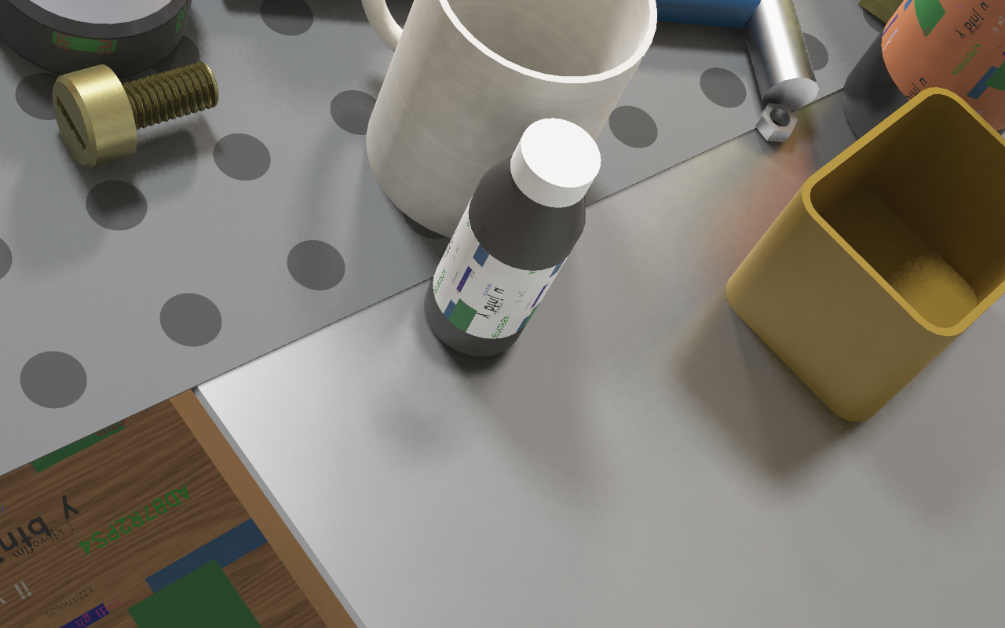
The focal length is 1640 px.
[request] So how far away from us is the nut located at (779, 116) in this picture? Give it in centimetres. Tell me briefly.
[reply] 77.8 cm or so.
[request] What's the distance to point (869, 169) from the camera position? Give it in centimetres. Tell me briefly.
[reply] 75.7 cm.
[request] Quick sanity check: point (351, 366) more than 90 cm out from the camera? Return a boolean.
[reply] False
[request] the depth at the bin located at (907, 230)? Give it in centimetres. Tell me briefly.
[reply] Roughly 76.8 cm.
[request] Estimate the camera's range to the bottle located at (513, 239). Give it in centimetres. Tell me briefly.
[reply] It's about 59.8 cm away.
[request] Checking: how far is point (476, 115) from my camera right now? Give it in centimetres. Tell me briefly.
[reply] 62.6 cm from the camera.
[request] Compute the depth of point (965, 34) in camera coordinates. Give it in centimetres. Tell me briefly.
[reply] Around 71.7 cm.
